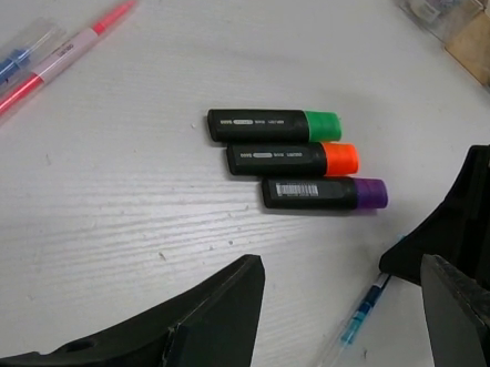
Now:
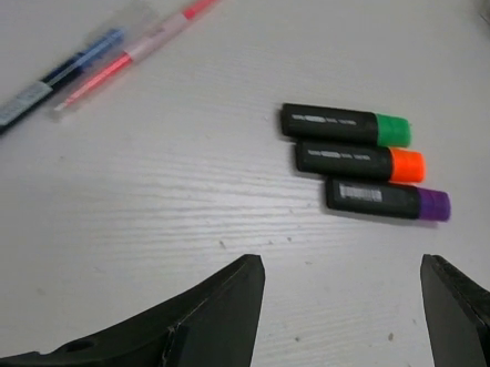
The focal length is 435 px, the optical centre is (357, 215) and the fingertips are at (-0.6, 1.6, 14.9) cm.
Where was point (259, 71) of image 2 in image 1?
[181, 80]
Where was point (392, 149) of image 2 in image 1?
[324, 143]
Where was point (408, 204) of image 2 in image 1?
[345, 195]
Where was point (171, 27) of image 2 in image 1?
[81, 43]
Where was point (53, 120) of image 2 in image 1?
out of view
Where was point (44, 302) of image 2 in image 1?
out of view
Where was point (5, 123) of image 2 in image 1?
out of view
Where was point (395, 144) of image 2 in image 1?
[326, 139]
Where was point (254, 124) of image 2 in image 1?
[181, 133]
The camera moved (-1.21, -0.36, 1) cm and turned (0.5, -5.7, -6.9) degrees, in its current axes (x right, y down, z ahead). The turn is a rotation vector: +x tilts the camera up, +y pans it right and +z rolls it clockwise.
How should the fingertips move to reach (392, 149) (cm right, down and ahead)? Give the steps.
In image 1: (324, 143)
Lens distortion: small
Without the rotation = (324, 143) rotated by (-0.5, 5.7, 6.9) degrees = (376, 146)
Disparity in x = 376 - 392 = -16 px
Pixels from centre = 376 - 357 = 19 px
Depth = (focal length · move right - pixels from centre · move ahead) / disparity = (435 · (-1.21) - 19 · 1) / (-16) = (-526.35 - 19) / (-16) = -545.35 / (-16) = 34.1 cm
Right of the camera = (x - centre x) · depth / focal length = (392 - 357) · 34.1 / 435 = 2.7 cm
Down from the camera = (y - centre y) · depth / focal length = (149 - 215) · 34.1 / 435 = -5.2 cm
From the fingertips = (right, down, depth) - fingertips = (2.7, -5.2, 34.1) - (-0.6, 1.6, 14.9) = (3.3, -6.8, 19.2) cm
Between the fingers? no
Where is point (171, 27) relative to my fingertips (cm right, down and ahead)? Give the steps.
In image 1: (81, 43)
Lens distortion: too large to triangulate
Depth ≈ 26.9 cm
Right of the camera ≈ -11.7 cm
Down from the camera ≈ -11.8 cm
From the fingertips = (right, down, depth) - fingertips = (-11.7, -11.8, 26.9) - (-0.6, 1.6, 14.9) = (-11.1, -13.4, 12.0) cm
Between the fingers? no
